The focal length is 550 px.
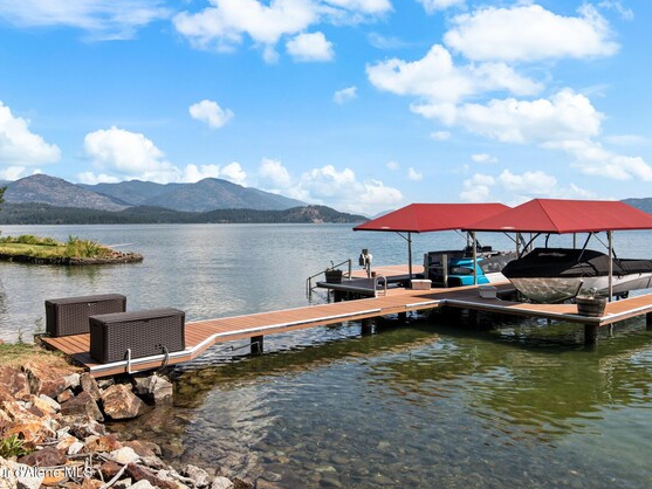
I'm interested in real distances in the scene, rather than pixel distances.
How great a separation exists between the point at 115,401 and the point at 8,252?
4651cm

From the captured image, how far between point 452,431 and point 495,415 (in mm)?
1273

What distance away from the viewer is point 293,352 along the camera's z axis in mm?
15671

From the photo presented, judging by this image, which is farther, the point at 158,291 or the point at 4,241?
the point at 4,241

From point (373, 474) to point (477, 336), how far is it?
1045cm

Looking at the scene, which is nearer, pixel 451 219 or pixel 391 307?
pixel 391 307

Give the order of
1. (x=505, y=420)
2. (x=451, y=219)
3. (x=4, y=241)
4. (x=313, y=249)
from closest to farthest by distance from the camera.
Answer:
(x=505, y=420), (x=451, y=219), (x=4, y=241), (x=313, y=249)

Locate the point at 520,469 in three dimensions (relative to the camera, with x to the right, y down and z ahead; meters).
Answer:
(2.93, 3.40, 8.21)

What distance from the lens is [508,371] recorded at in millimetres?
13570

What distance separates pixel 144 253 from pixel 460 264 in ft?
166

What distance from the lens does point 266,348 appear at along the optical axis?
16.2 meters

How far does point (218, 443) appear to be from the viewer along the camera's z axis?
9.35m

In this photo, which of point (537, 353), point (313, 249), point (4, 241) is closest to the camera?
point (537, 353)

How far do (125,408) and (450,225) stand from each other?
16.1 m

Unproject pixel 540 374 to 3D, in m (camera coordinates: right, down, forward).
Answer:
(5.20, 3.17, 13.20)

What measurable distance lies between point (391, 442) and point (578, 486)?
9.62 ft

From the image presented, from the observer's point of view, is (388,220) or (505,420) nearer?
(505,420)

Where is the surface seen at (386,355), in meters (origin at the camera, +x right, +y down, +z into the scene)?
(1.72, 3.12, 15.45)

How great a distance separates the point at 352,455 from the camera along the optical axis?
347 inches

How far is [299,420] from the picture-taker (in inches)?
409

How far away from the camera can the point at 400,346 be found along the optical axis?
53.8 ft

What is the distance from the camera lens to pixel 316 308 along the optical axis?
1813 cm

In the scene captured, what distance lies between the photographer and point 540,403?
11.2 meters
